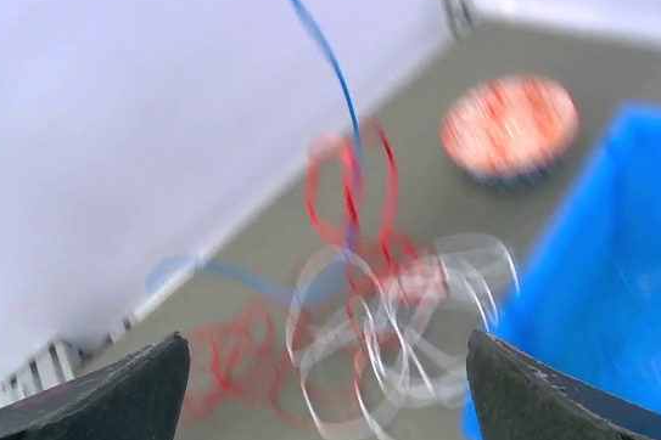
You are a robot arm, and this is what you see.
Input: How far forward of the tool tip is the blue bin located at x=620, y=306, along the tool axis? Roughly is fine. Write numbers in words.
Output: thirteen centimetres
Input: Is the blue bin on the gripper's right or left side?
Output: right
